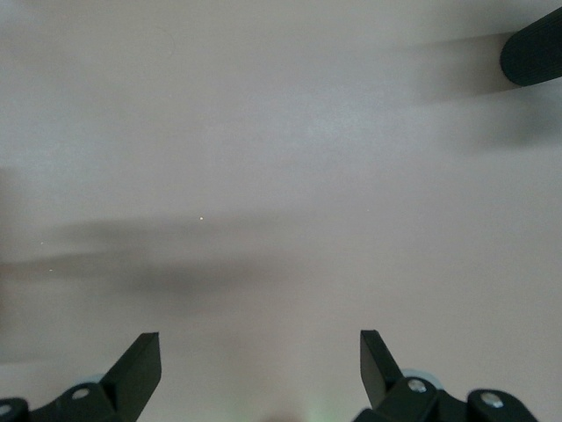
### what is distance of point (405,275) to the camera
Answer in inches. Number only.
25.8

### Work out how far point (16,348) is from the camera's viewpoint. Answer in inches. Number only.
26.9

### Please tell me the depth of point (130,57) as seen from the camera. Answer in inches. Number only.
23.6

